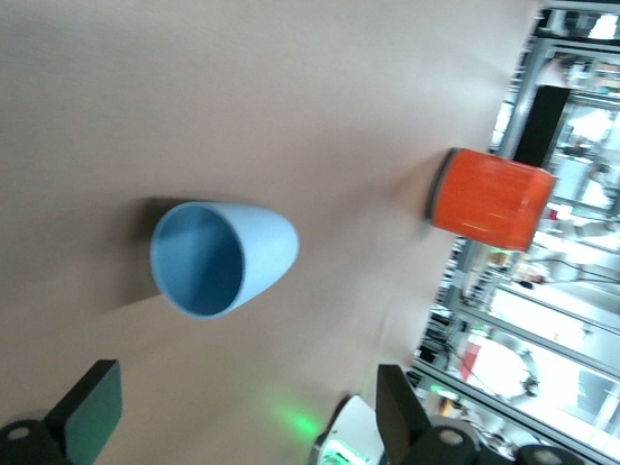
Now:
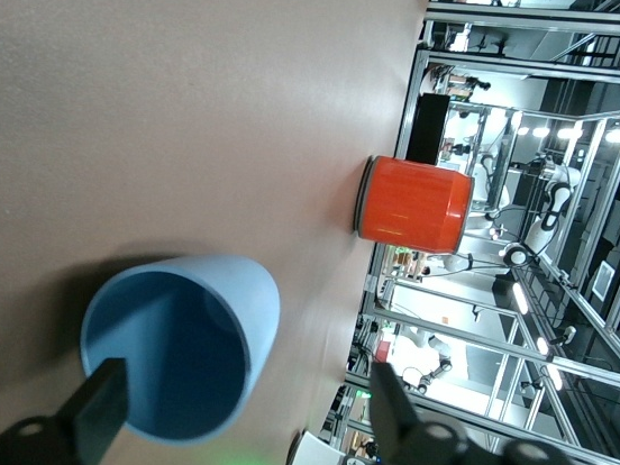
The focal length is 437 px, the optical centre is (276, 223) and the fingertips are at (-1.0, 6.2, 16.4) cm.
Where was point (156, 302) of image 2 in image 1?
[204, 226]
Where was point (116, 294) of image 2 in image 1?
[178, 215]
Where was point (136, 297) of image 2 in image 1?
[191, 219]
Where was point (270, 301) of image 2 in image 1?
[285, 249]
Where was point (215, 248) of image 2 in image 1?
[258, 204]
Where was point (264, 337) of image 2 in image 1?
[267, 271]
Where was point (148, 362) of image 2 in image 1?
[197, 263]
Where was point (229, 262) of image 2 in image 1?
[260, 212]
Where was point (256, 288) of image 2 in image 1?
[275, 236]
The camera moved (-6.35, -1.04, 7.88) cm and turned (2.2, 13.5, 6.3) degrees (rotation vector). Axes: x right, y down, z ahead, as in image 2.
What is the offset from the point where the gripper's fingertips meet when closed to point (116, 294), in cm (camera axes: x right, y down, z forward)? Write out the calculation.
In image 1: (178, 215)
Lens distortion: small
With the camera's turn undone = (178, 215) rotated by (-2.2, -13.5, -6.3) degrees = (62, 250)
Shift in x = 62 − 116 = -54 px
Pixels from centre = 62 − 276 = -214 px
Depth = (focal length × move right − pixels from centre × move ahead) / shift = (437 × (-6.35) − (-214) × 7.88) / (-54) = (-2774.95 − (-1686.32)) / (-54) = -1088.63 / (-54) = 20.2 cm
Right of the camera = (x − centre x) × depth / focal length = (116 − 276) × 20.2 / 437 = -7.4 cm
Down from the camera = (y − centre y) × depth / focal length = (294 − 223) × 20.2 / 437 = 3.3 cm
From the fingertips = (right, down, depth) − fingertips = (-7.4, 3.3, 20.2) − (-1.0, 6.2, 16.4) = (-6.4, -2.9, 3.8) cm
If I closed now, would that point be between the fingertips? no
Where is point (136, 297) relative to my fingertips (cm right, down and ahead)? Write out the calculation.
In image 1: (191, 219)
Lens distortion: small
With the camera's turn undone = (191, 219) rotated by (-2.2, -13.5, -6.3) degrees = (78, 252)
Shift in x = 78 − 136 = -58 px
Pixels from centre = 78 − 276 = -198 px
Depth = (focal length × move right − pixels from centre × move ahead) / shift = (437 × (-6.35) − (-198) × 7.88) / (-58) = (-2774.95 − (-1560.24)) / (-58) = -1214.71 / (-58) = 20.9 cm
Right of the camera = (x − centre x) × depth / focal length = (136 − 276) × 20.9 / 437 = -6.7 cm
Down from the camera = (y − centre y) × depth / focal length = (297 − 223) × 20.9 / 437 = 3.5 cm
From the fingertips = (right, down, depth) − fingertips = (-6.7, 3.5, 20.9) − (-1.0, 6.2, 16.4) = (-5.7, -2.7, 4.5) cm
If I closed now, would that point be between the fingertips? no
